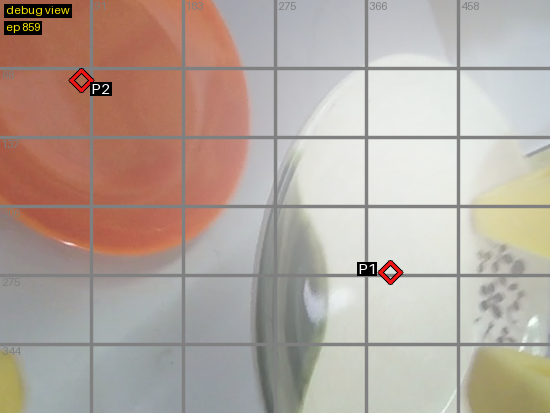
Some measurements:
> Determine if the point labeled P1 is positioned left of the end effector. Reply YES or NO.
NO
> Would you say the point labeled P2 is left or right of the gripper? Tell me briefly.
Pretty sure it's left.
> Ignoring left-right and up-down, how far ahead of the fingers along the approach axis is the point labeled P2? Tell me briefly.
Still 12.7 centimeters.
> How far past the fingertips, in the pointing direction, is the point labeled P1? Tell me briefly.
About 6.7 centimeters, forward only.
